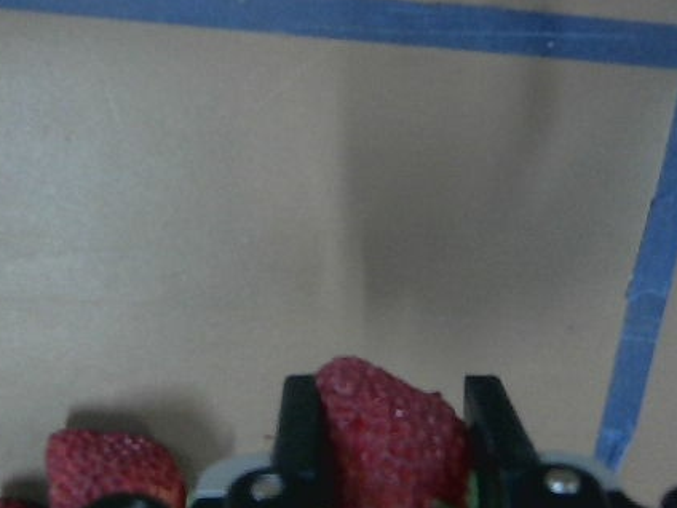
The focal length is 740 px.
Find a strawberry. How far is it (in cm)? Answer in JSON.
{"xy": [403, 476], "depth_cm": 12.6}
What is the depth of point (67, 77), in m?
0.166
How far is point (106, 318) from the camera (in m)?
0.182
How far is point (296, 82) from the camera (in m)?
0.169
